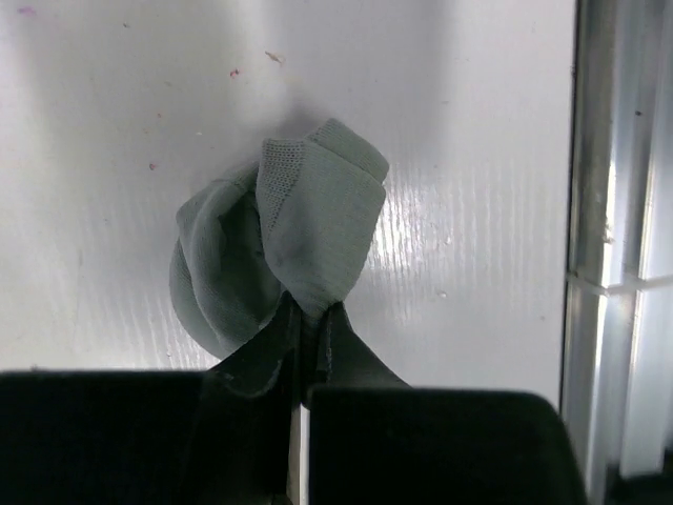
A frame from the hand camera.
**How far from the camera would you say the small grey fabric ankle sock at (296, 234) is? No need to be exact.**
12 cm

